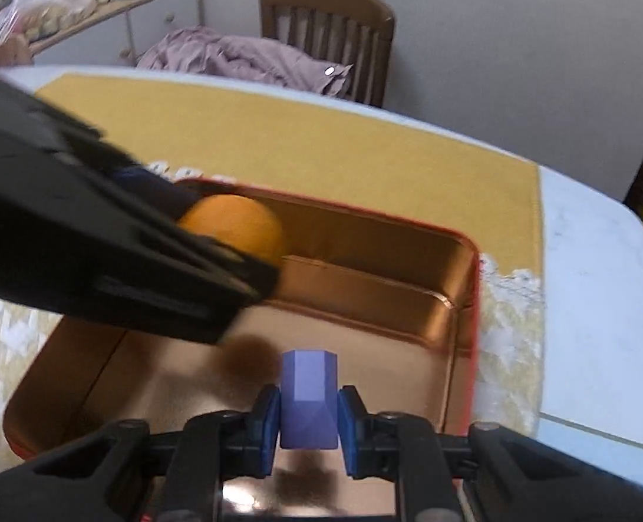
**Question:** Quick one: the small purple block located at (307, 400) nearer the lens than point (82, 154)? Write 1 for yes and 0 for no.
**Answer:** 1

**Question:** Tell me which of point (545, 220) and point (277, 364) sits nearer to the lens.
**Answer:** Looking at point (545, 220) and point (277, 364), the camera sits closer to point (277, 364).

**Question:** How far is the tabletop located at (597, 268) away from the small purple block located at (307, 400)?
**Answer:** The estimated distance from the small purple block located at (307, 400) to the tabletop located at (597, 268) is 297mm.

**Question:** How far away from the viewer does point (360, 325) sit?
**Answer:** Along the camera's viewing axis, point (360, 325) is 254mm out.

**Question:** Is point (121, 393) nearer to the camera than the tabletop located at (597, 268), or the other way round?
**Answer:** Of the tabletop located at (597, 268) and point (121, 393), the shallower in depth is point (121, 393).

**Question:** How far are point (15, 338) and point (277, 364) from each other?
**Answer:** Measured in 3D, the distance from point (15, 338) to point (277, 364) is 180mm.

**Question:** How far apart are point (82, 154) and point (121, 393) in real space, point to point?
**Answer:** Measured point to point, point (82, 154) and point (121, 393) are 131mm apart.

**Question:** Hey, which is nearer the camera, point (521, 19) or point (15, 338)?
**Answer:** Of point (15, 338) and point (521, 19), the one nearer the lens is point (15, 338).

